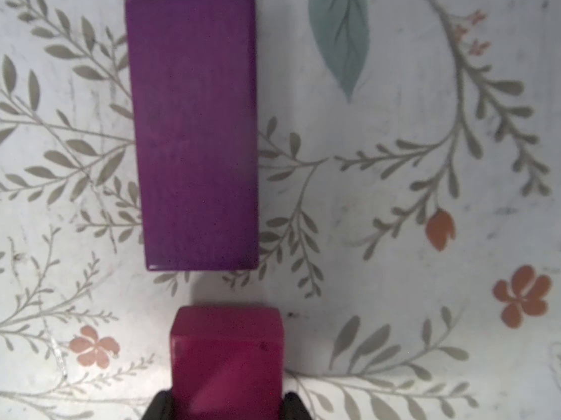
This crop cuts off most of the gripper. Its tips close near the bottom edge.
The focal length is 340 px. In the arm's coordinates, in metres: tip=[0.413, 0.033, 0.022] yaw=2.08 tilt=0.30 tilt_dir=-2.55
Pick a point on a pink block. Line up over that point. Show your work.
Pink block: at (225, 367)
Where the gripper would land: (232, 412)
Offset right in the picture: about -0.002 m
Offset up in the picture: about 0.017 m
Picture right, in the arm's axes = (cos(yaw), sin(yaw)) = (cos(2.08), sin(2.08)) = (-0.487, 0.873)
Picture up, in the arm's axes = (-sin(yaw), cos(yaw)) = (-0.873, -0.487)
Move = offset right * picture right + offset up * picture up = -0.002 * (-0.487, 0.873) + 0.017 * (-0.873, -0.487) = (-0.014, -0.010) m
New position = tip + move = (0.413, 0.033) + (-0.014, -0.010) = (0.399, 0.023) m
Distance to move = sqrt((-0.014)^2 + (-0.010)^2) = 0.017 m
Lined up before the move (within 0.02 m)? 0.017 < 0.02, so yes
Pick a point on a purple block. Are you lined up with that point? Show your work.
Purple block: at (197, 133)
Where the gripper would land: (232, 412)
Offset right in the picture: about -0.008 m
Offset up in the picture: about 0.071 m
Picture right, in the arm's axes = (cos(yaw), sin(yaw)) = (cos(2.08), sin(2.08)) = (-0.487, 0.873)
Picture up, in the arm's axes = (-sin(yaw), cos(yaw)) = (-0.873, -0.487)
Move = offset right * picture right + offset up * picture up = -0.008 * (-0.487, 0.873) + 0.071 * (-0.873, -0.487) = (-0.058, -0.042) m
New position = tip + move = (0.413, 0.033) + (-0.058, -0.042) = (0.355, -0.009) m
Distance to move = sqrt((-0.058)^2 + (-0.042)^2) = 0.072 m
Lined up (within 0.02 m)? 0.072 >= 0.02, so no
